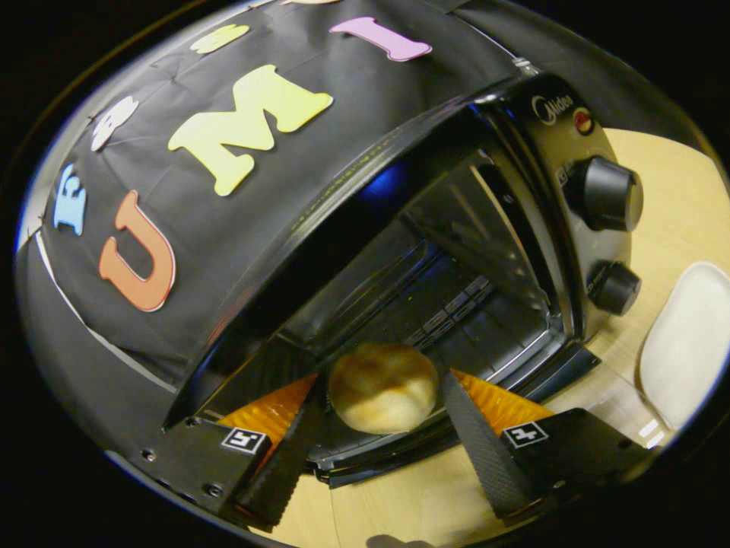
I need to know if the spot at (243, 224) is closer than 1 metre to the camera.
yes
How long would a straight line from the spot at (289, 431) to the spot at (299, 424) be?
Approximately 0.011 metres.
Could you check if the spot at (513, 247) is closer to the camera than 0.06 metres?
no
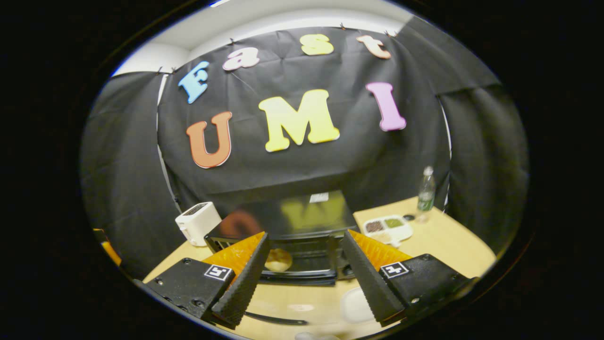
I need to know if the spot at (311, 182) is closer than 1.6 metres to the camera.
yes
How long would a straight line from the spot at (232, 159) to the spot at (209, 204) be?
Approximately 0.275 metres.
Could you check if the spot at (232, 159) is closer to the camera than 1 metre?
yes
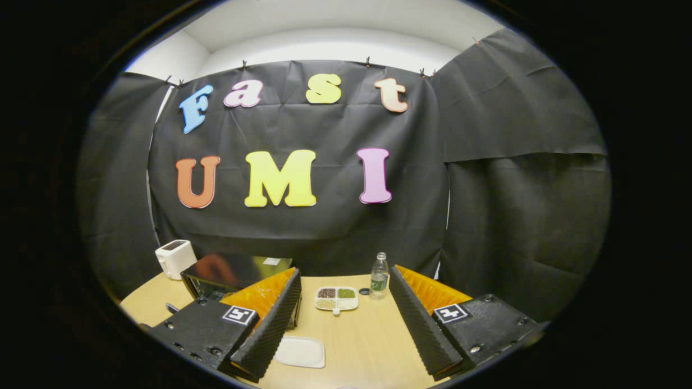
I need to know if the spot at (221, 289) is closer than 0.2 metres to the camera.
no
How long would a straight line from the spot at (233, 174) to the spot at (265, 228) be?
Approximately 0.346 metres.
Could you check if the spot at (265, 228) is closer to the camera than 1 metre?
yes
